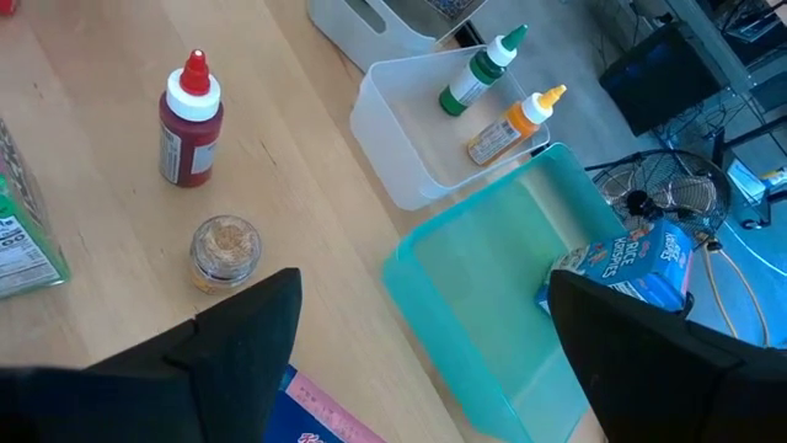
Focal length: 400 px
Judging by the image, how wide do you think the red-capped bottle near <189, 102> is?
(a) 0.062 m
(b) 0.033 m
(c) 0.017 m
b

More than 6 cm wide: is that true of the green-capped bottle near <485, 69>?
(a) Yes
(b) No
b

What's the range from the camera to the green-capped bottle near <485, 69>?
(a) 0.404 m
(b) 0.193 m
a

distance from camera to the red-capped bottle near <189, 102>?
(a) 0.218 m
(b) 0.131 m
a

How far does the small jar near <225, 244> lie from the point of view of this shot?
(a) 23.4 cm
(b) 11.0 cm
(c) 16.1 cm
a

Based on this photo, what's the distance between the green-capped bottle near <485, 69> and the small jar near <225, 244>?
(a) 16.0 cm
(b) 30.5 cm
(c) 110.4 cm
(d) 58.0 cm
b

